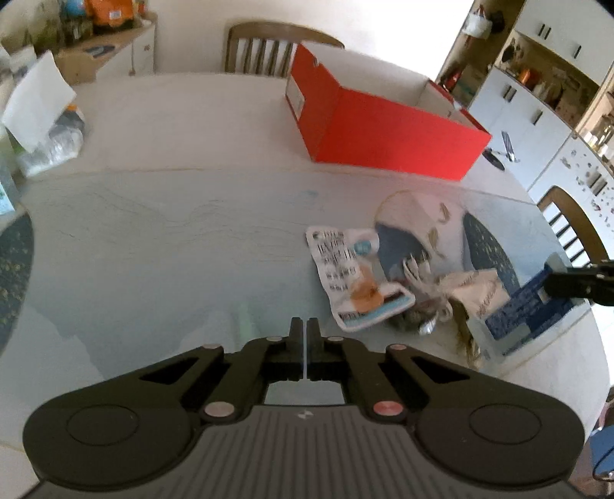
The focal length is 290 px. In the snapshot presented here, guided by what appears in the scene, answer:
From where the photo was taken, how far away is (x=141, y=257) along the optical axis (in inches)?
8.58

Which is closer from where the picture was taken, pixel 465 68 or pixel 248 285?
pixel 248 285

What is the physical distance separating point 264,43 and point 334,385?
1.168 meters

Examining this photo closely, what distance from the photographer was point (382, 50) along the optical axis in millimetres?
1003

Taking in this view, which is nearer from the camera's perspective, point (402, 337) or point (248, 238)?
point (402, 337)

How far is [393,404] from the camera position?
60 millimetres

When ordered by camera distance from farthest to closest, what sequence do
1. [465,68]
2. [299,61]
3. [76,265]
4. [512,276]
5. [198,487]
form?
[465,68] → [299,61] → [512,276] → [76,265] → [198,487]

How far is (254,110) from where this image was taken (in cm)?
39.8

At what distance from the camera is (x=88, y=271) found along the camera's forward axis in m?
0.195

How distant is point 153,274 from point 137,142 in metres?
0.202

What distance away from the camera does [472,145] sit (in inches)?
14.31

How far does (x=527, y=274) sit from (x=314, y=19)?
112.6 cm

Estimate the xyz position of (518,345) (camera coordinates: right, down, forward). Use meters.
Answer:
(0.173, 0.072, 0.176)

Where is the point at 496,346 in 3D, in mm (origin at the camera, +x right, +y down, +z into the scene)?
(161, 76, 193)

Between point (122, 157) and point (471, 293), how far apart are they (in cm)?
41.2

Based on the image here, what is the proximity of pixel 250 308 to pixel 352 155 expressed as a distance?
239mm

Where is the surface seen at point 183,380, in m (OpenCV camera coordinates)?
(-0.033, 0.034, 0.069)

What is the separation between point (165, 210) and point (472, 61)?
3.232 metres

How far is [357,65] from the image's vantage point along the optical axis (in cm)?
42.4

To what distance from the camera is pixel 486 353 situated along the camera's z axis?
20.2cm

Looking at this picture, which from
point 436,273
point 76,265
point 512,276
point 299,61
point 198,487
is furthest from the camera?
point 299,61

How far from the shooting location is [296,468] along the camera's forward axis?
0.141ft

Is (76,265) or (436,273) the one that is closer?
(76,265)
